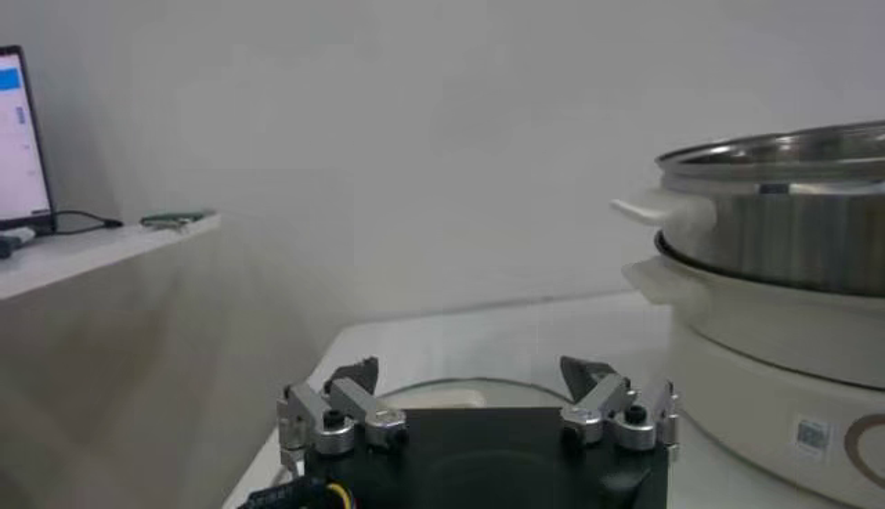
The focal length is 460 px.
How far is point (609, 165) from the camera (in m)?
0.650
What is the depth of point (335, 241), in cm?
71.3
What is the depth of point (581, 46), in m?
0.611
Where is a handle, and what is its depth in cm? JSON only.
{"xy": [665, 209], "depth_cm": 31.4}
